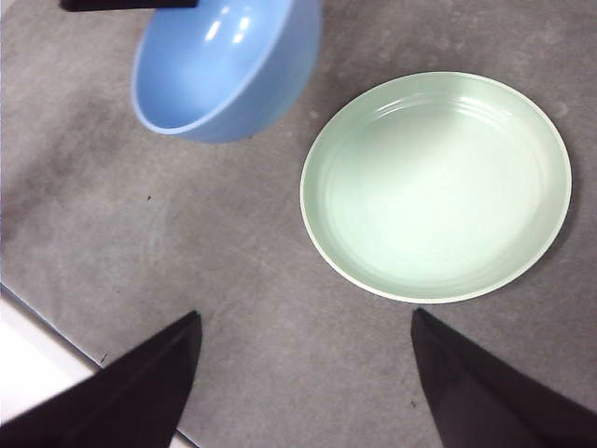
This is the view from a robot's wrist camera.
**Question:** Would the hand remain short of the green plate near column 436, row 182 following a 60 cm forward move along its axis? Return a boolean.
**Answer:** false

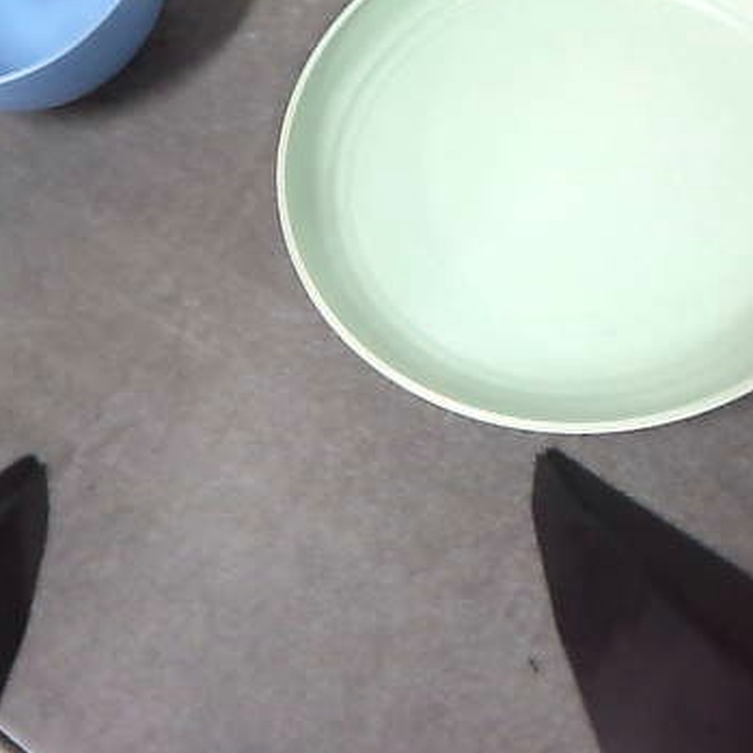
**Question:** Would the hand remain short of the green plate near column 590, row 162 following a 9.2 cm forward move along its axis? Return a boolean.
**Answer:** true

